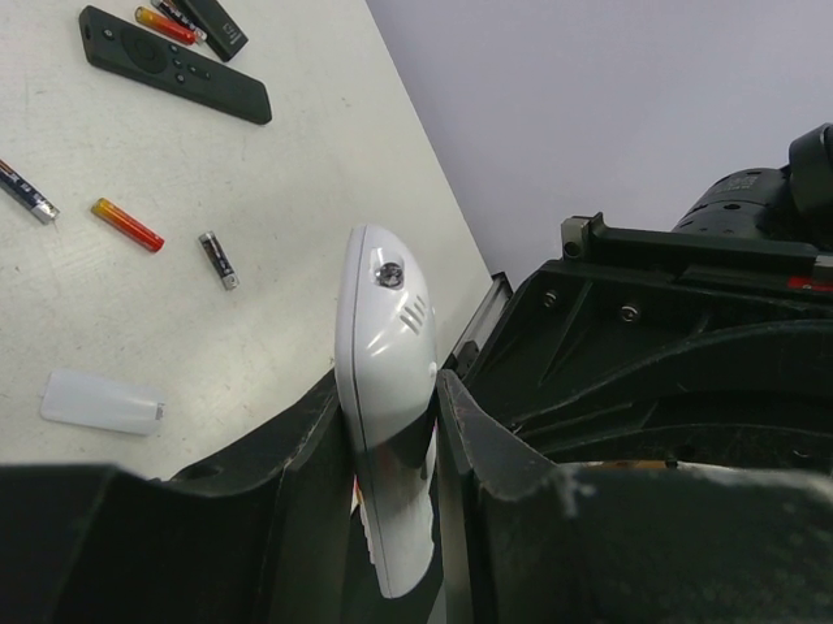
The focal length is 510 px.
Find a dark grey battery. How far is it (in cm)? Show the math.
Position in the image: (210, 241)
Opposite edges: (204, 233), (234, 288)
Size in pixels = sqrt((234 - 204)**2 + (288 - 233)**2) = 63 px
Real size ~ 4.4 cm
Distance = focal length * real size / size in pixels = 510 * 4.4 / 63 = 35.6 cm
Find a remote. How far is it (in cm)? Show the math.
Position in the image: (120, 48)
Opposite edges: (80, 30), (271, 116)
Size in pixels = sqrt((271 - 80)**2 + (116 - 30)**2) = 209 px
Real size ~ 15.0 cm
Distance = focal length * real size / size in pixels = 510 * 15.0 / 209 = 36.6 cm
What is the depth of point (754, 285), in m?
0.150
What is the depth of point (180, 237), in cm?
34.9
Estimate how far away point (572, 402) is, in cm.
15.4
